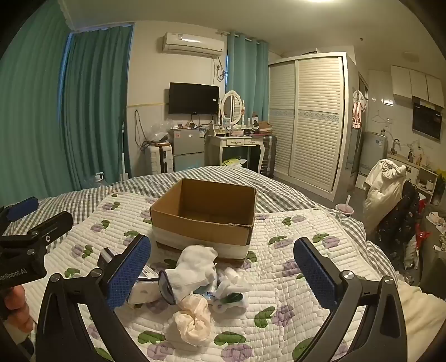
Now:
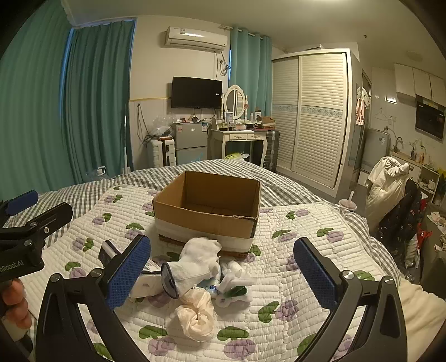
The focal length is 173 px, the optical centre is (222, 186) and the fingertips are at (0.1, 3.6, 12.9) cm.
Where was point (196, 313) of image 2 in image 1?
[193, 318]
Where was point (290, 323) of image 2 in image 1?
[285, 328]
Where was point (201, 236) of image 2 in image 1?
[198, 244]
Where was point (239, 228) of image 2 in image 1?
[235, 235]
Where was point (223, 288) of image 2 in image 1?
[220, 294]
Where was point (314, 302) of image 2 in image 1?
[309, 308]
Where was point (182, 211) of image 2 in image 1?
[179, 219]
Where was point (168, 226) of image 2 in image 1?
[165, 234]
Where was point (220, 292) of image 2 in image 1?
[216, 299]
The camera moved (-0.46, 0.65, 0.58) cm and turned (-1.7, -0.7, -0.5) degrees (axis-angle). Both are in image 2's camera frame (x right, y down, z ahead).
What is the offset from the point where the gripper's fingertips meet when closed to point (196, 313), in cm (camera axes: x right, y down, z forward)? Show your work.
In image 1: (193, 318)
Lens distortion: too large to triangulate
Depth ≈ 19.3 cm
Right of the camera ≈ -3.7 cm
Down from the camera ≈ 17.8 cm
From the fingertips = (right, down, depth) - fingertips = (-3.7, 17.8, 19.3) - (0.1, 3.6, 12.9) = (-3.8, 14.2, 6.4) cm
Would closing now pinch that exact spot? no
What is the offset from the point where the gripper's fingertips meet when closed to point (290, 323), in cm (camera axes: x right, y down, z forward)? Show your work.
In image 1: (285, 328)
Lens distortion: too large to triangulate
Depth ≈ 18.7 cm
Right of the camera ≈ 10.4 cm
Down from the camera ≈ 21.1 cm
From the fingertips = (right, down, depth) - fingertips = (10.4, 21.1, 18.7) - (0.1, 3.6, 12.9) = (10.3, 17.5, 5.8) cm
Would closing now pinch that exact spot? no
